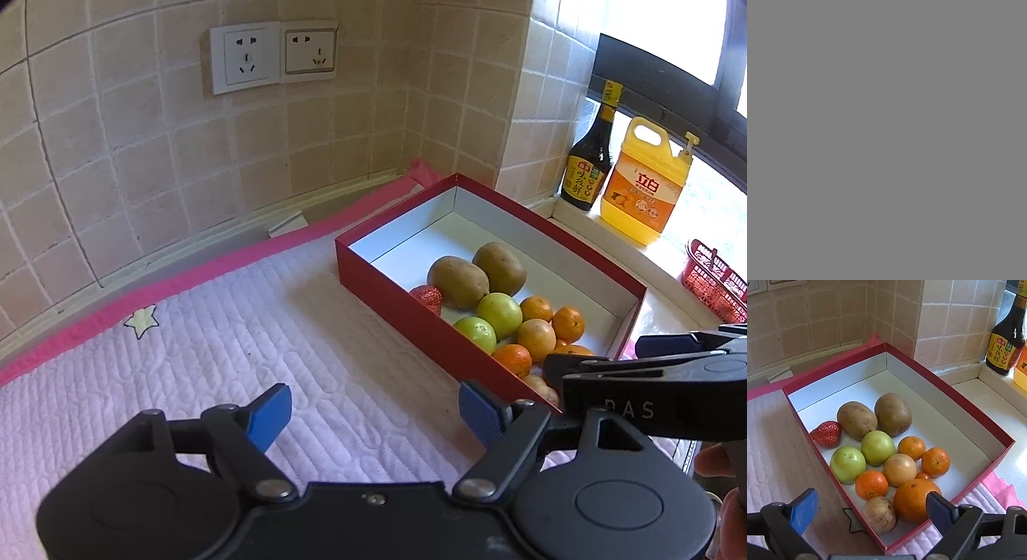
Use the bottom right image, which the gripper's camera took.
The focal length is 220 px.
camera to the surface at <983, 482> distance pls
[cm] 30.0 cm
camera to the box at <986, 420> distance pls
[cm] 30.0 cm
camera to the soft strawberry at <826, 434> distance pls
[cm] 31.8 cm
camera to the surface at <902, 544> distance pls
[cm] 22.3 cm
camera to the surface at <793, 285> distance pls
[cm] 37.3 cm
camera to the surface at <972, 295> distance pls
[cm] 39.8 cm
